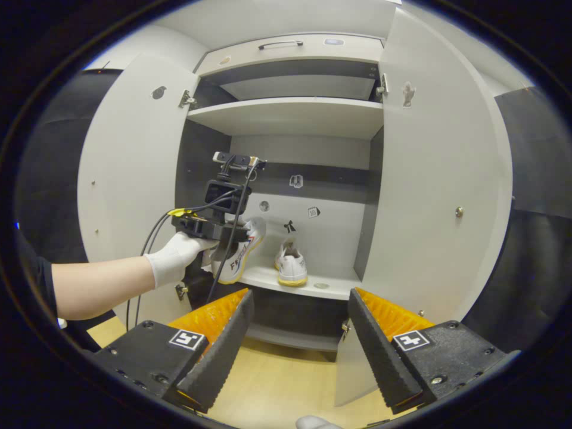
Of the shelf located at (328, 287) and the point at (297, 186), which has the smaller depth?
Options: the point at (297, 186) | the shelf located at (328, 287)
the shelf located at (328, 287)
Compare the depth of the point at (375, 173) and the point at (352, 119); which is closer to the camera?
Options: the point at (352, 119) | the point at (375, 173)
the point at (352, 119)
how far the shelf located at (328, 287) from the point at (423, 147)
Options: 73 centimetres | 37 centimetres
37 centimetres
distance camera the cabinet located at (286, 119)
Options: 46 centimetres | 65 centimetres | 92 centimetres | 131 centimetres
46 centimetres
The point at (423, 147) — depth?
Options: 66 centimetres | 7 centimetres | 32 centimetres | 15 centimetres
15 centimetres
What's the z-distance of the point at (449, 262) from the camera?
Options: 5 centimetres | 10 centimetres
10 centimetres
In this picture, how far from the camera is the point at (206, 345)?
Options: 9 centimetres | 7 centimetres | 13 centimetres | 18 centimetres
7 centimetres
